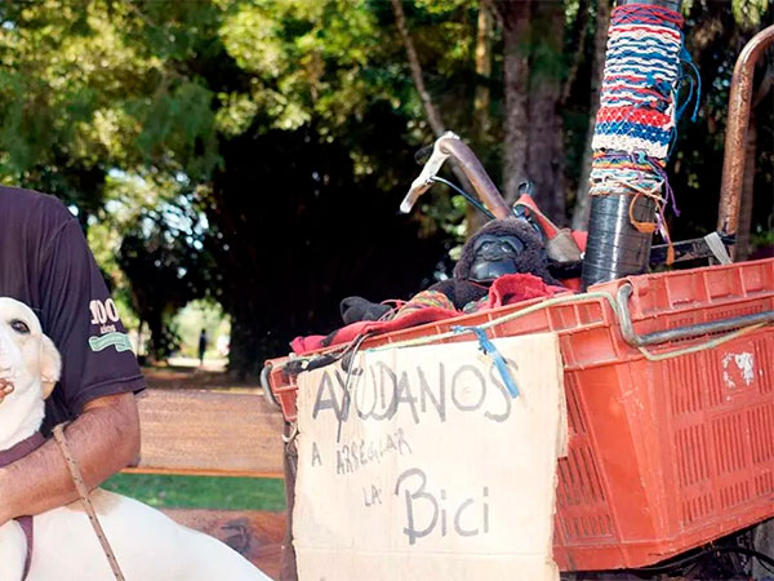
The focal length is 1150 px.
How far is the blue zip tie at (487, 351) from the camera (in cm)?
241.2
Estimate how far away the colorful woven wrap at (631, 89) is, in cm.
271.1
